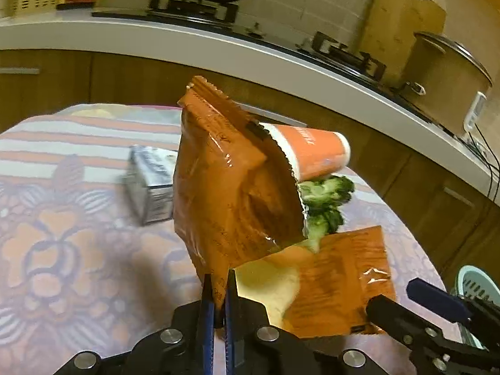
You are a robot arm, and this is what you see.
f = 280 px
[request] How wide is the orange snack wrapper at (234, 189) from the gripper's point of view? No need to be exact. Tell me briefly. Don't guess: give "not visible" if it isn't shown.
[reply] Something like 51 mm.
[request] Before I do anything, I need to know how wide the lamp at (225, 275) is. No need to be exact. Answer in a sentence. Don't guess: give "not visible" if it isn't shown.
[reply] not visible
